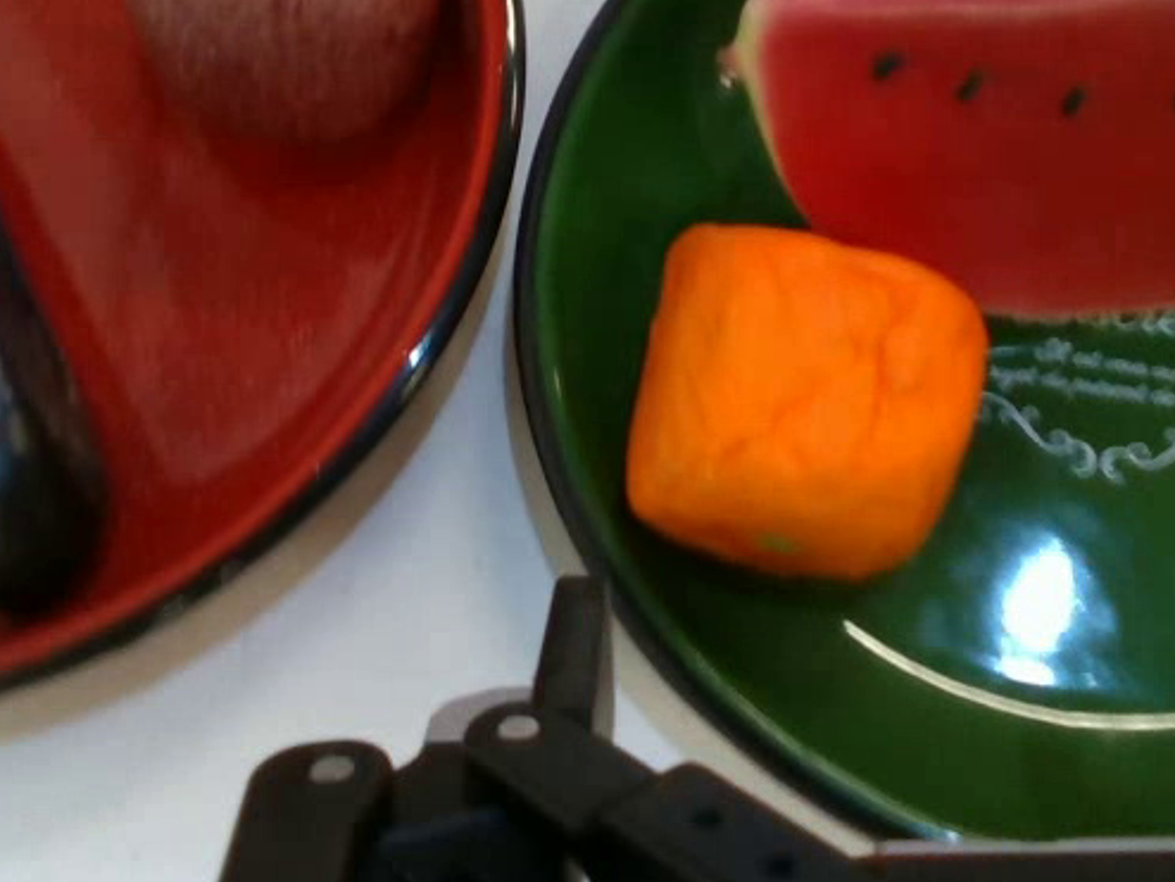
The orange block sits 23.3cm from the camera.
The width across the orange block works out to 5.7cm.
